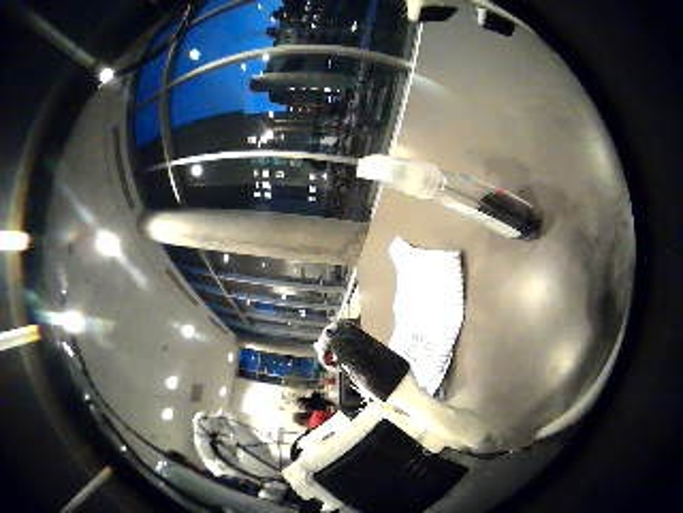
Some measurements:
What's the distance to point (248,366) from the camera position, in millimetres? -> 5499 millimetres
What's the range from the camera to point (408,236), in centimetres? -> 49.0 centimetres
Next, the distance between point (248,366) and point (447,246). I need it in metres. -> 8.321 metres
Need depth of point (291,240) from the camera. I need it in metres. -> 1.850 metres
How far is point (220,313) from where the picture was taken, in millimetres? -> 4910 millimetres
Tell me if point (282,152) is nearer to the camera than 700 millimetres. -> no
